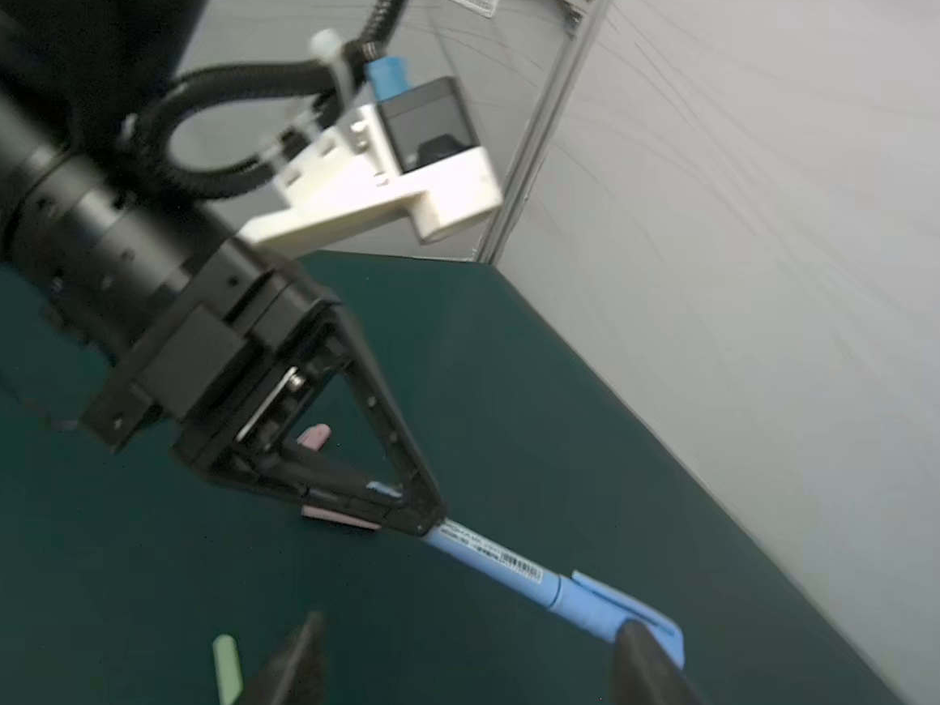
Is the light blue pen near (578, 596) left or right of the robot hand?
right
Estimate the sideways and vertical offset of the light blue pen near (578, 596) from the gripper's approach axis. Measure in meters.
right 0.043m and down 0.084m
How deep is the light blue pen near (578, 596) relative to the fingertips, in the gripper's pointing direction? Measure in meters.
0.080m
